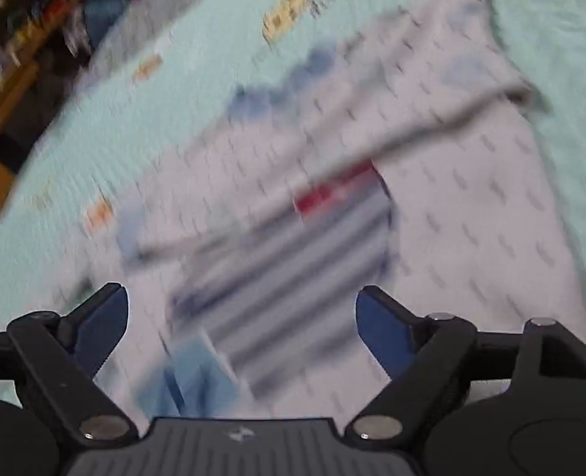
distance camera to the spot at (x=95, y=96) ... 98.6 centimetres
farther from lens, the spot at (x=86, y=204) or the spot at (x=289, y=302) ... The spot at (x=86, y=204)
the spot at (x=53, y=382)–the spot at (x=95, y=96) distance ... 107.1 centimetres
measured distance the spot at (x=289, y=302) to the spot at (x=17, y=89) ... 209.7 centimetres
the spot at (x=163, y=180) observed depth ... 43.1 centimetres
the spot at (x=53, y=382) depth (from camera) ... 6.6 centimetres
camera depth of the spot at (x=17, y=89) ... 178.2 centimetres
